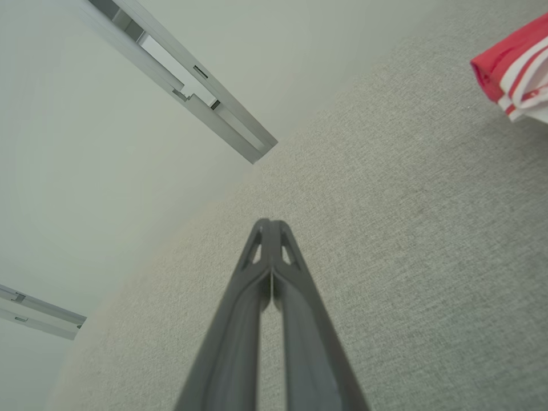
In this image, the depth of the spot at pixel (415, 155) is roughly 0.217 meters.
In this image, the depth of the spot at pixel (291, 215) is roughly 0.279 meters.
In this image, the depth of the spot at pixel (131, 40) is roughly 0.547 meters.
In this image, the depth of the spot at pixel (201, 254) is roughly 0.382 meters.
